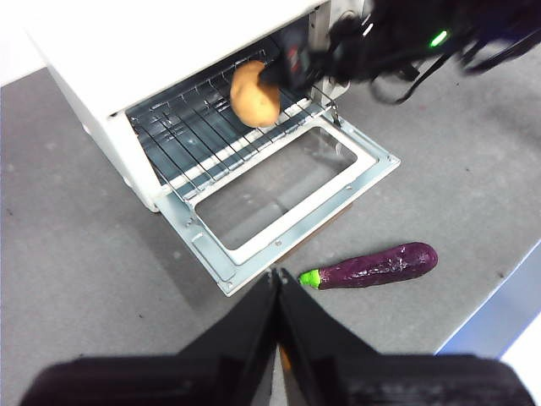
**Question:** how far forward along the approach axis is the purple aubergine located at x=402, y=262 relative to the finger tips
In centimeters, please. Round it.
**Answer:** 29

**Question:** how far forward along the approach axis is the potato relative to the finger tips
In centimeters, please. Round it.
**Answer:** 37

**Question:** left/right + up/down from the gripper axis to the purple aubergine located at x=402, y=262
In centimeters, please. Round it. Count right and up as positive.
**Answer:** +14, -15

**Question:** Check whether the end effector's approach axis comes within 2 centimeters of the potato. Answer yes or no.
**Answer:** no

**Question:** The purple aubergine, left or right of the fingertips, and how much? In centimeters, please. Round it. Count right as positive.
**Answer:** +14

